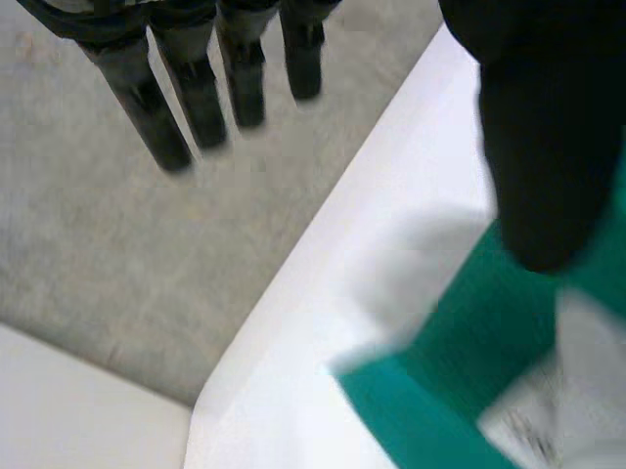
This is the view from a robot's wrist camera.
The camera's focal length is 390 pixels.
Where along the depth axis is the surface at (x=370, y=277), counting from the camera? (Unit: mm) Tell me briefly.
The surface at (x=370, y=277) lies at roughly 332 millimeters from the camera.
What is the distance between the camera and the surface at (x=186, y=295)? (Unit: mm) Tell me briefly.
The camera is separated from the surface at (x=186, y=295) by 545 millimeters.
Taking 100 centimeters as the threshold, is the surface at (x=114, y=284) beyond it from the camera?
no
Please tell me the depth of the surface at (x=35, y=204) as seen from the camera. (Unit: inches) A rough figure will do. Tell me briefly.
The depth of the surface at (x=35, y=204) is 19 inches.
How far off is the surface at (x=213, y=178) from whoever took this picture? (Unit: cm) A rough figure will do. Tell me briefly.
The surface at (x=213, y=178) has a depth from the camera of 52 centimeters.
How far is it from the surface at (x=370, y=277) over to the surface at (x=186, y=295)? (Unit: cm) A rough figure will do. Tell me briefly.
The surface at (x=186, y=295) lies at a distance from the surface at (x=370, y=277) of about 32 centimeters.
